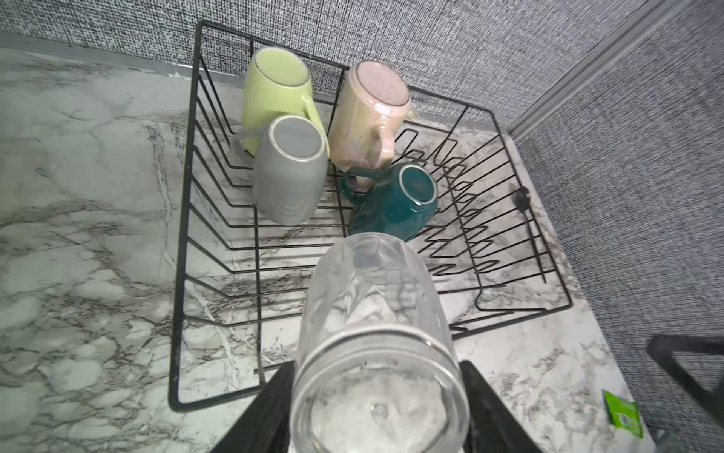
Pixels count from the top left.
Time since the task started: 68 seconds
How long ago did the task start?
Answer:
68 seconds ago.
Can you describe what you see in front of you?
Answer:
A black wire dish rack holding several upside-down coloured mugs stands on a marble-patterned surface, with grey textured panels behind and to the right. In the foreground, a clear, see-through container is held between your dark gripper fingers.
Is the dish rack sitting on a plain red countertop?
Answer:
No, the surface under the rack is white and grey with a marble pattern.
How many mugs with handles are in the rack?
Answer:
There are four mugs in the rack.
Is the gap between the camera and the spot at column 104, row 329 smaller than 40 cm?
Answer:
yes
